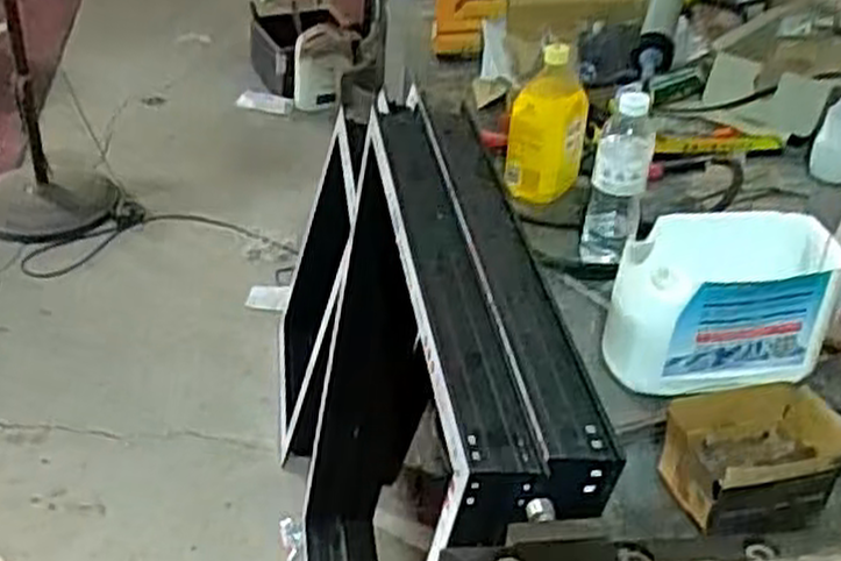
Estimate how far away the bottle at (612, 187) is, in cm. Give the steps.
Opposite edges: (638, 89), (602, 265)
Real span ≈ 20.9 cm
Apparent span = √((638 − 602)² + (265 − 89)²) = 180 px
Focal length ≈ 940 px
Distance from the camera = focal length × real span / apparent span = 940 × 20.9 / 180 = 109.1 cm
